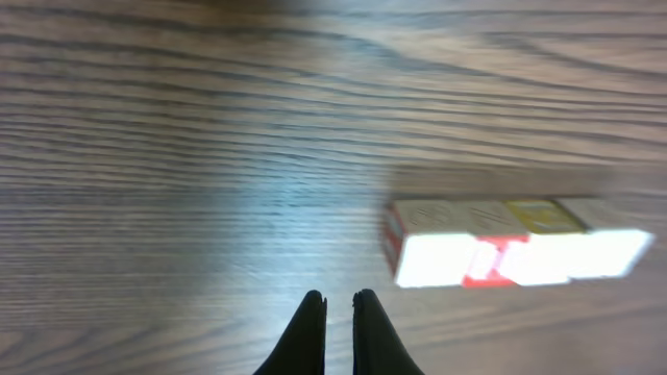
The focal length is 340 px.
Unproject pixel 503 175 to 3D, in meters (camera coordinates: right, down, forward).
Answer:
(0.084, -0.006, 0.167)

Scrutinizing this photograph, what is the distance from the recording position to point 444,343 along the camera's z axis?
9.39 inches

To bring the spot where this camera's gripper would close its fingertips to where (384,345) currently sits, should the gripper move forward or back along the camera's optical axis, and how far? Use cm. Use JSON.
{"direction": "back", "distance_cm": 3.1}

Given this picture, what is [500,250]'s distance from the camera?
0.151 meters

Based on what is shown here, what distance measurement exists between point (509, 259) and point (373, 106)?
0.307ft

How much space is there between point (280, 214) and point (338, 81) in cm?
6.7

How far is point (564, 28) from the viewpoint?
0.434 ft

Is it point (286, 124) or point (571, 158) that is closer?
point (286, 124)

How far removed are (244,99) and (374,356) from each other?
104 millimetres

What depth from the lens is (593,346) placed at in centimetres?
27.0

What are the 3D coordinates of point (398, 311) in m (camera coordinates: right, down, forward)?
(0.040, 0.078, 0.213)

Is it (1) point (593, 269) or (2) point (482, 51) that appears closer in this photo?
(2) point (482, 51)

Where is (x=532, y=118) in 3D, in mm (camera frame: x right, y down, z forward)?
(89, -32, 152)

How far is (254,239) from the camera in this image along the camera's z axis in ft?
0.548

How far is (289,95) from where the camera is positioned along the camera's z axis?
132 mm

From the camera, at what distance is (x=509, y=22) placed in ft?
0.421

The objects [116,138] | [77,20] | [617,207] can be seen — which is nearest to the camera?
[77,20]

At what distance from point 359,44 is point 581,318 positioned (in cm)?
25.6

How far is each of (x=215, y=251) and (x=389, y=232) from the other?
8.7 centimetres

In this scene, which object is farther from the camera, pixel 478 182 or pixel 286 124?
pixel 478 182

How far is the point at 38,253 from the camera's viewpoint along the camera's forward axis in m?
0.155

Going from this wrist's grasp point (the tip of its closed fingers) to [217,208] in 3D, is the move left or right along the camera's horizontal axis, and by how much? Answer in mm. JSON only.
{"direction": "left", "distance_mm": 53}

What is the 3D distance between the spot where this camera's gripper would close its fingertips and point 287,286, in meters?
0.098

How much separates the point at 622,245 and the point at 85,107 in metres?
0.241

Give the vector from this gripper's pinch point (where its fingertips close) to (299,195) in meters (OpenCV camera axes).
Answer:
(-0.015, -0.031, 0.062)

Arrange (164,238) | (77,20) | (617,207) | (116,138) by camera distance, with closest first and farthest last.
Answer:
(77,20) → (116,138) → (164,238) → (617,207)

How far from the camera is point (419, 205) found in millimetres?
162
